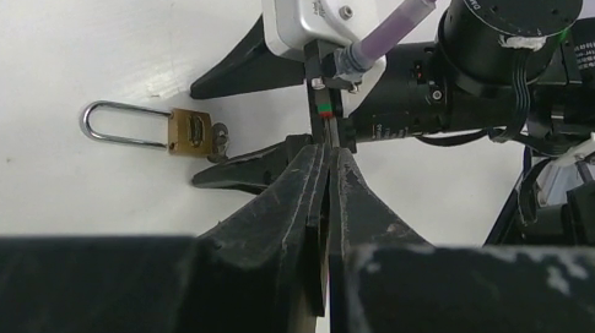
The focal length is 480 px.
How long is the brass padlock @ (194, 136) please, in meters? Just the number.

0.094

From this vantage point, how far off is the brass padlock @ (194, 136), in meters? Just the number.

0.314

